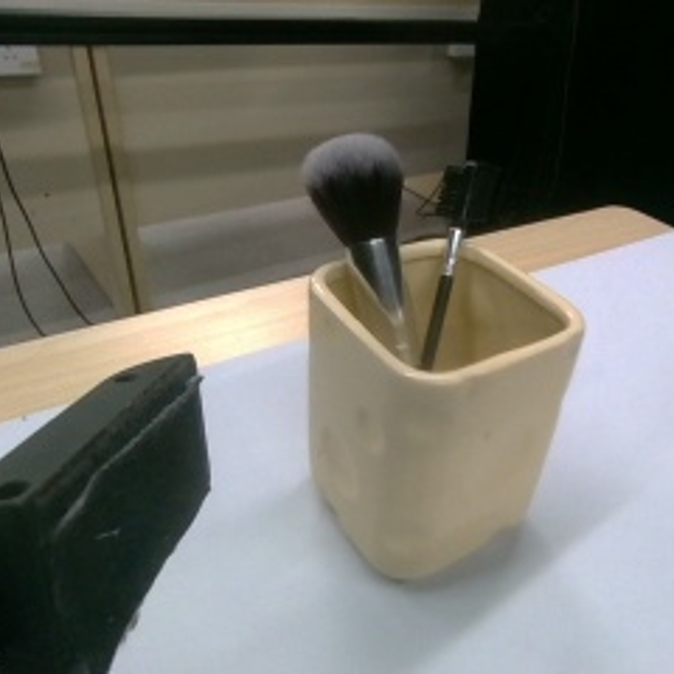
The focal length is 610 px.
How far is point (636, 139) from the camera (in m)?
1.25
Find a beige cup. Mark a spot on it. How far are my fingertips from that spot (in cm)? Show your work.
Where the fingertips would meet: pixel (477, 377), depth ~ 11.4 cm
Beige cup: pixel (431, 442), depth ~ 19.4 cm
Ahead = object depth - fingertip depth = 19.4 - 11.4 = 8.0 cm
Right of the fingertips ~ -0.8 cm
Down from the fingertips ~ 2.6 cm
Total distance = sqrt(ahead**2 + right**2 + down**2) = sqrt(8.0**2 + (-0.8)**2 + 2.6**2) = 8.4 cm
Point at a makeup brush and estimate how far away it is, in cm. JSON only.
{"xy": [352, 172], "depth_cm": 20.6}
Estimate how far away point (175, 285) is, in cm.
157.8
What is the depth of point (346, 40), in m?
1.06
